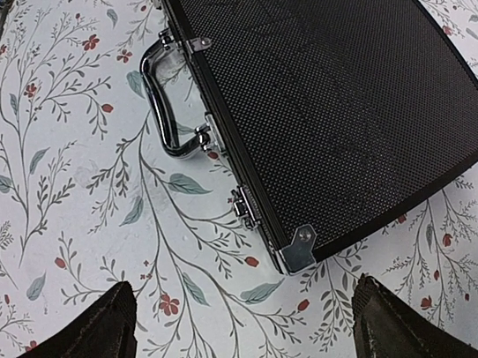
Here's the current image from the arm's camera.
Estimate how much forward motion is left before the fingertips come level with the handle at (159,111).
roughly 0.153 m
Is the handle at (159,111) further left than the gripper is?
yep
